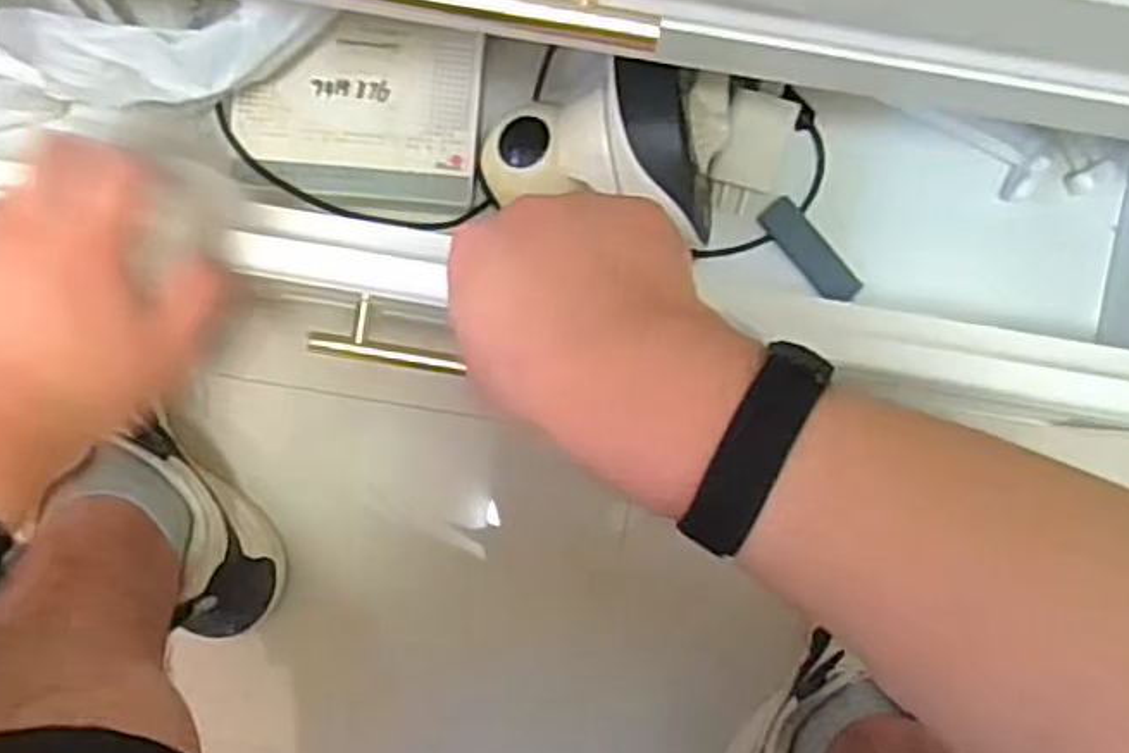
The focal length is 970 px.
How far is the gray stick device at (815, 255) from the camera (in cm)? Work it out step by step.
Edges: (767, 205), (854, 300)
Actual span ≈ 7.9 cm
Apparent span = √((854 − 767)² + (300 − 205)²) = 129 px
Depth = focal length × actual span / apparent span = 970 × 7.9 / 129 = 59.4 cm
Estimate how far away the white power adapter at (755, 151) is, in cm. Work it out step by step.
Edges: (772, 92), (735, 214)
Actual span ≈ 7.6 cm
Apparent span = √((772 − 735)² + (214 − 92)²) = 127 px
Depth = focal length × actual span / apparent span = 970 × 7.6 / 127 = 58.0 cm
